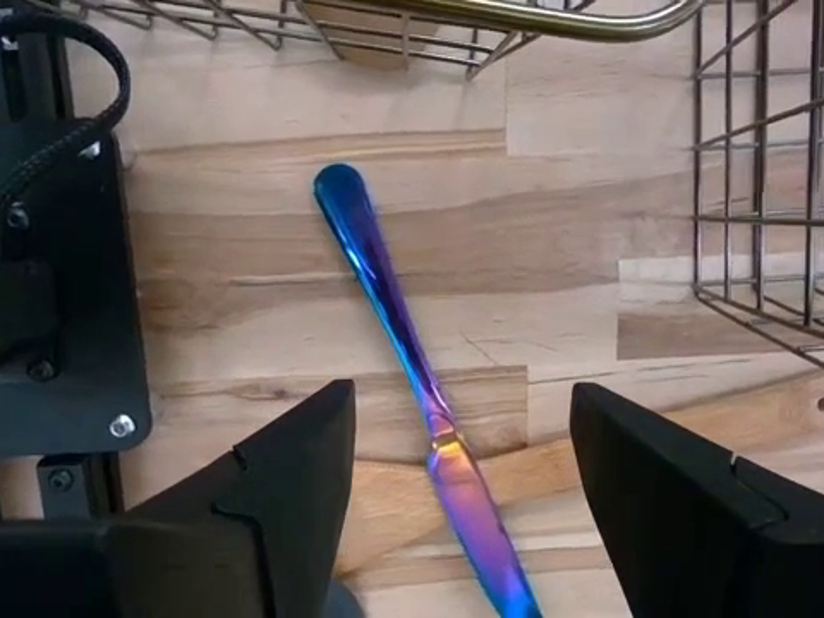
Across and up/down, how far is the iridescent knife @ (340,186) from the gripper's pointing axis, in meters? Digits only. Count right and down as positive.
(-0.040, -0.026)
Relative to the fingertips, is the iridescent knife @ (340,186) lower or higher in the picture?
higher
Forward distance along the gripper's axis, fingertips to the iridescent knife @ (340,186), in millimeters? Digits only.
138
